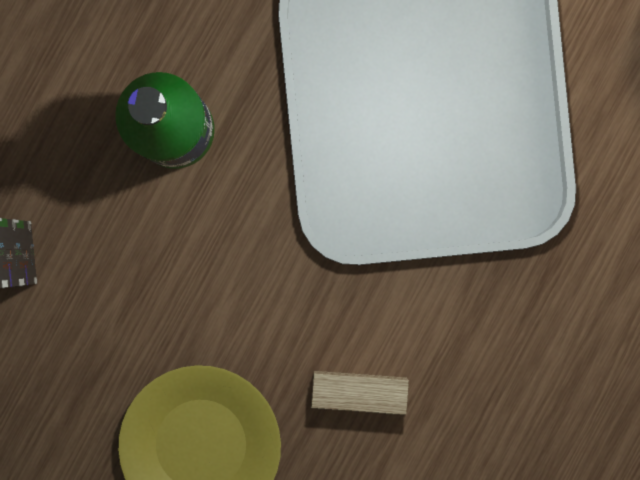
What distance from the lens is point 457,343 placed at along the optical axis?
1.816m

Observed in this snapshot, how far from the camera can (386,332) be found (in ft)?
5.957

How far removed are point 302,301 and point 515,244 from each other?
0.699 feet

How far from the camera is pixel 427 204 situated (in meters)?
1.813

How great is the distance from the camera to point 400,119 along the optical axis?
1.814 m

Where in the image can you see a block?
[360, 392]

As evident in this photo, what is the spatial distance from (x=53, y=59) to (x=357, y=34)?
29.6 cm

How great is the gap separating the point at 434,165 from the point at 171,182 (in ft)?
0.838

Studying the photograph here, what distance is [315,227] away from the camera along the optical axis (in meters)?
1.813

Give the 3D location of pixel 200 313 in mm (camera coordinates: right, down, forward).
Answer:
(-116, 71, 1816)

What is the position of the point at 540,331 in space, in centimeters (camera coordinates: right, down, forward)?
(21.4, 8.9, 181.6)

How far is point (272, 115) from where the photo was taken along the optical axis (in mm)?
1817

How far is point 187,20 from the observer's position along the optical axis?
1.818 m

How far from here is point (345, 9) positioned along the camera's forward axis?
5.953ft

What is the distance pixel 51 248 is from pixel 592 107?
0.542 m
